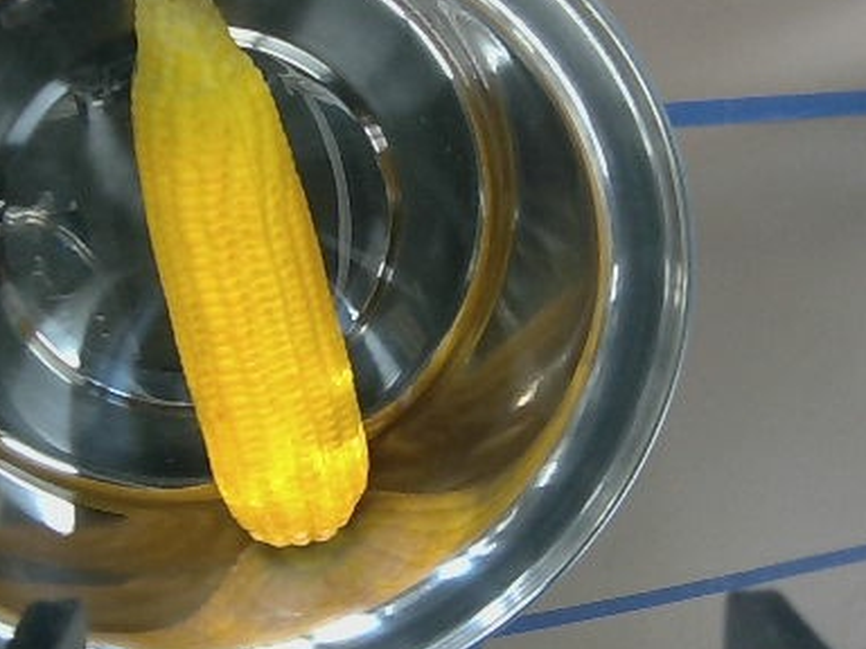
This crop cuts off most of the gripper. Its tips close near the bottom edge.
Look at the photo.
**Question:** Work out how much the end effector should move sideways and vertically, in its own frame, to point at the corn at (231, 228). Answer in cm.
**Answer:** 4 centimetres left and 5 centimetres up

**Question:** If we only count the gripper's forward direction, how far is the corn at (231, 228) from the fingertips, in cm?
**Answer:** 13 centimetres

